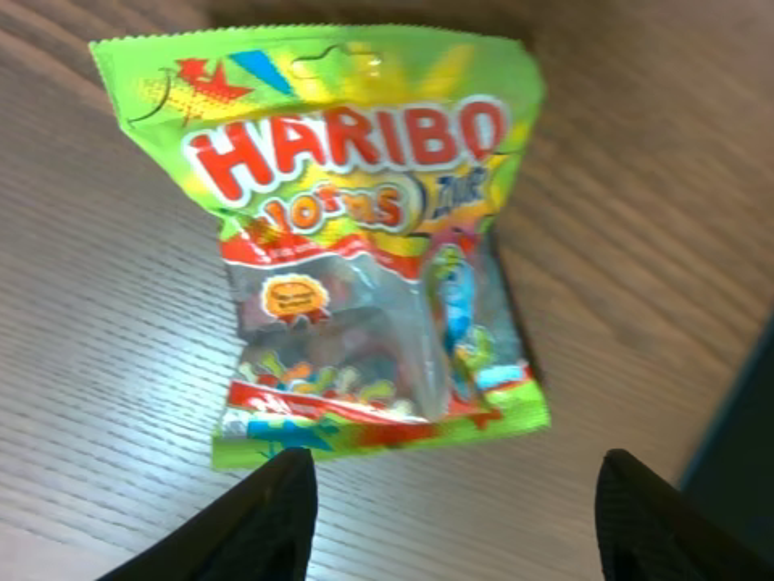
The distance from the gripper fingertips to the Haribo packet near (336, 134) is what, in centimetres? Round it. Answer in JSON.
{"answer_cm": 12}
